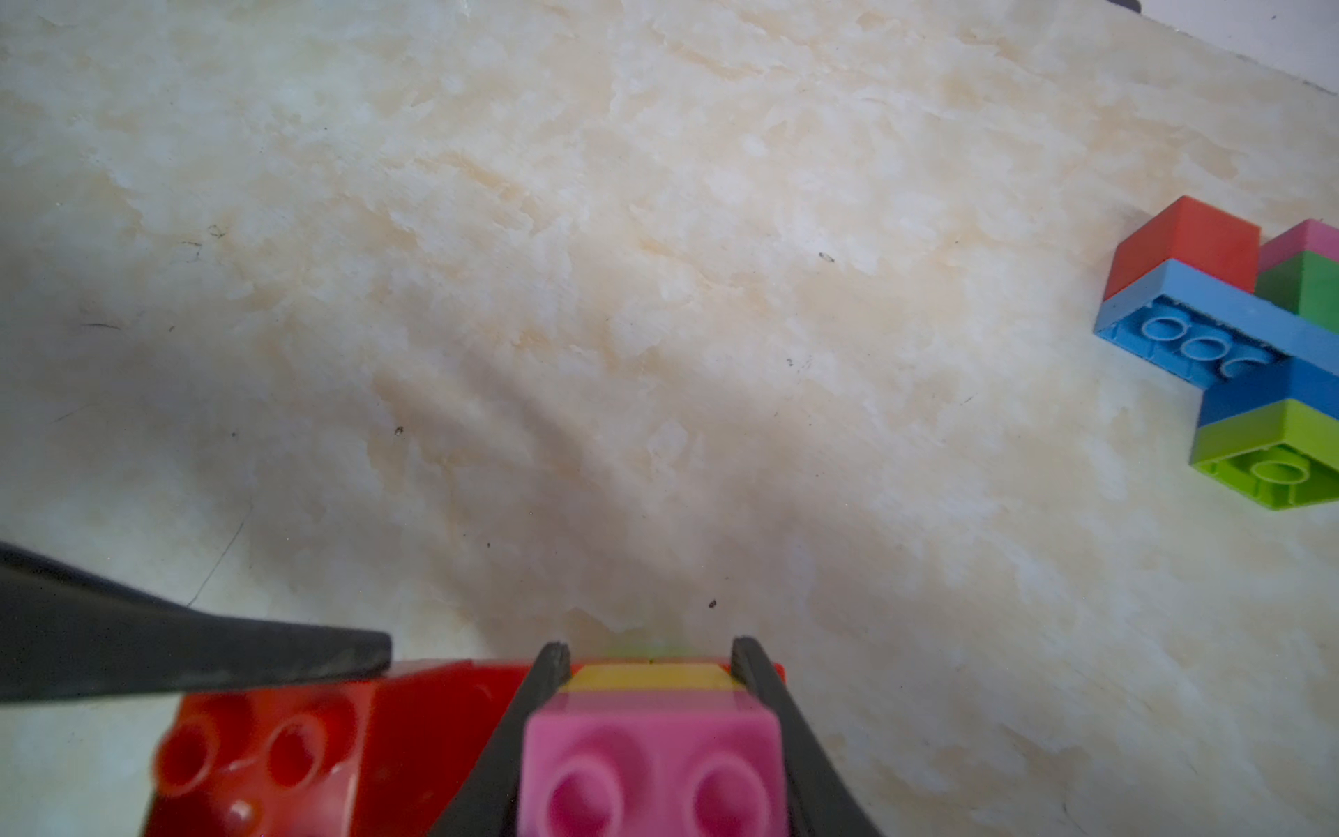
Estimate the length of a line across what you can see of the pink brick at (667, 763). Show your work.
Physical span ~ 3.1 cm
Edges: (522, 763), (782, 763)
Apparent span = 782 - 522 = 260 px
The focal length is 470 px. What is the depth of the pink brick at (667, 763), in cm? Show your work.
Distance = focal length * physical span / apparent span = 470 * 3.1 / 260 = 5.6 cm
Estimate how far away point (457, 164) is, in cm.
24.7
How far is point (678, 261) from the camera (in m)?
0.227
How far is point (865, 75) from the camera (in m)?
0.279
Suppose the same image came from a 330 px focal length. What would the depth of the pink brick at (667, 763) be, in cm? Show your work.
Distance = focal length * physical span / apparent span = 330 * 3.1 / 260 = 3.9 cm
